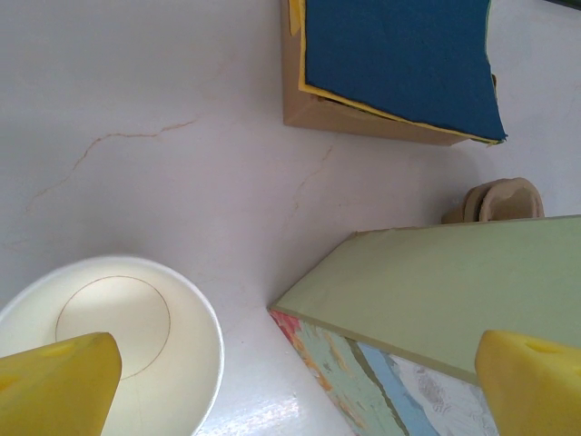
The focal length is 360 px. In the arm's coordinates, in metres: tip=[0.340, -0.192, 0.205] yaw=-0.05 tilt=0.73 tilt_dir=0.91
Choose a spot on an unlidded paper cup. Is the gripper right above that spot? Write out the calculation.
Unlidded paper cup: at (160, 320)
Going straight down, the gripper lands at: (225, 318)
Gap right in the image ~ -0.017 m
Gap up in the image ~ -0.011 m
Image right, in the arm's axes = (cos(yaw), sin(yaw)) = (cos(-0.05), sin(-0.05)) = (0.999, -0.050)
Image up, in the arm's axes = (-sin(yaw), cos(yaw)) = (0.050, 0.999)
Move = gap right * image right + gap up * image up = -0.017 * (0.999, -0.050) + (-0.011) * (0.050, 0.999) = (-0.018, -0.010) m
Target = tip + move = (0.340, -0.192) + (-0.018, -0.010) = (0.322, -0.202) m
Distance to move = sqrt((-0.018)**2 + (-0.010)**2) = 0.021 m
Lined up (within 0.02 m)? 0.021 >= 0.02, so no
